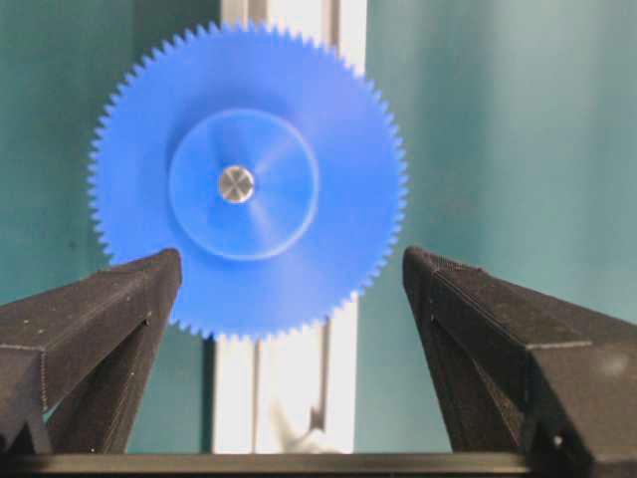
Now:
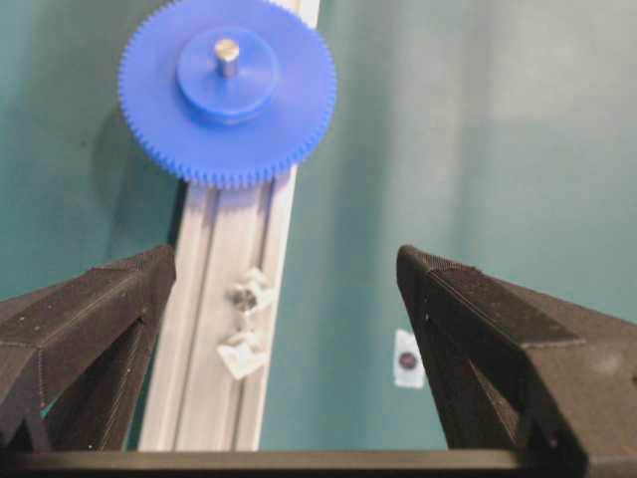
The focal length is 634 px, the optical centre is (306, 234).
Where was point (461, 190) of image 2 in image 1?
[585, 246]
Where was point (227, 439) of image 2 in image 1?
out of view
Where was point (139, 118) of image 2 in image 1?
hidden
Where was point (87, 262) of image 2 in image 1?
hidden
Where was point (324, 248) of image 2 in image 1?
[400, 354]
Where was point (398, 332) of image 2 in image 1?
hidden
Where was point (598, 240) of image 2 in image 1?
out of view
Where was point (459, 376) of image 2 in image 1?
on the gripper
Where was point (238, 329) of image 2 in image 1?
out of view
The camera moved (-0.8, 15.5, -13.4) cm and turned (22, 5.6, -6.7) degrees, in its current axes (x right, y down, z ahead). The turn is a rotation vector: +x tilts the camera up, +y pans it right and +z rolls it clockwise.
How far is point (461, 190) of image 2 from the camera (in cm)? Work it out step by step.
Match in image 1: (585, 246)
Lens distortion: small
Corrected for the turn = (585, 246) rotated by (-22, -5.6, 6.7) degrees = (518, 530)
Disparity in y = 530 − 190 = 340 px
Pixels from centre = 530 − 234 = 296 px
Depth = (focal length × move down − pixels from centre × move ahead) ÷ disparity = (634 × 15.5 − 296 × (-13.4)) ÷ 340 = (9827 − (-3966.4)) ÷ 340 = 13793.4 ÷ 340 = 40.6 cm
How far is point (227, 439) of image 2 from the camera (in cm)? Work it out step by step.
Match in image 1: out of view, so can't triangulate
Depth ≈ 32.5 cm
